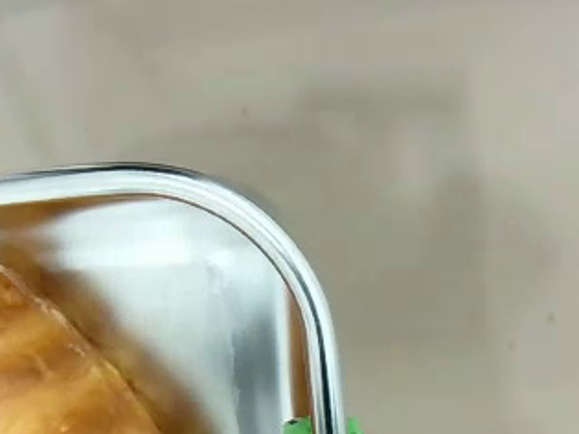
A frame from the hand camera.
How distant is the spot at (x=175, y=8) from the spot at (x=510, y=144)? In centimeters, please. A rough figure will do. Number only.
19

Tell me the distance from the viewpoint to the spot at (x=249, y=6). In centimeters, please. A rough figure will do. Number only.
34

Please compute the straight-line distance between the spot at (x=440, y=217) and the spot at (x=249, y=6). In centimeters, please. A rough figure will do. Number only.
15

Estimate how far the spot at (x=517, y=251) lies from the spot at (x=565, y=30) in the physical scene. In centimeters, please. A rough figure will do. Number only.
12

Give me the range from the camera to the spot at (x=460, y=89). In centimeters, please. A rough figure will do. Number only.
33

